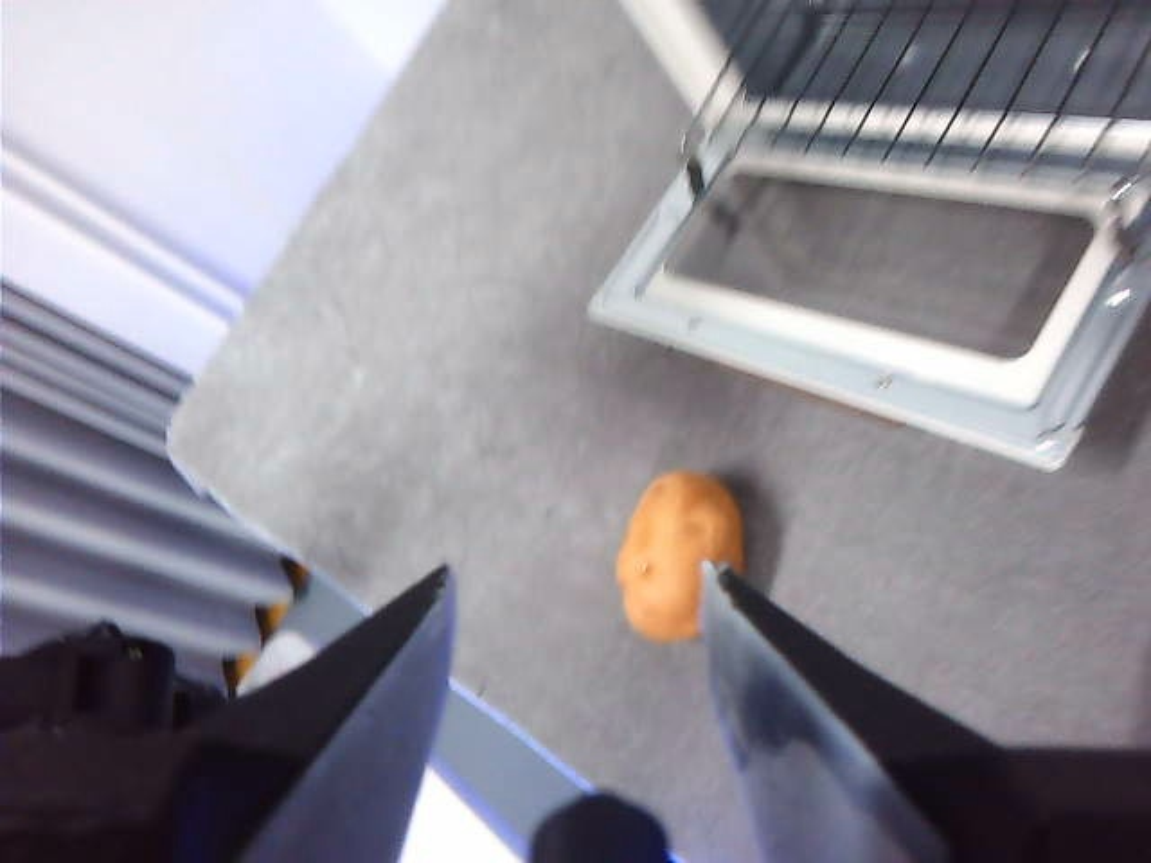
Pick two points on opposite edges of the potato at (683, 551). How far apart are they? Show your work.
True size ≈ 9.3 cm
Edge pixels: (644, 637), (717, 478)
Apparent size = sqrt((717 - 644)^2 + (637 - 478)^2) = 175 px
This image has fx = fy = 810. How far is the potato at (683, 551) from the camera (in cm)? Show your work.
Depth = focal length * true size / apparent size = 810 * 9.3 / 175 = 43.0 cm
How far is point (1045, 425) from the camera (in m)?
0.350
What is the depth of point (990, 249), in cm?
44.7
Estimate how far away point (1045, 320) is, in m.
0.414
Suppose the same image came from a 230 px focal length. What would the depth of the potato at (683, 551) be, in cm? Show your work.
Depth = focal length * true size / apparent size = 230 * 9.3 / 175 = 12.2 cm
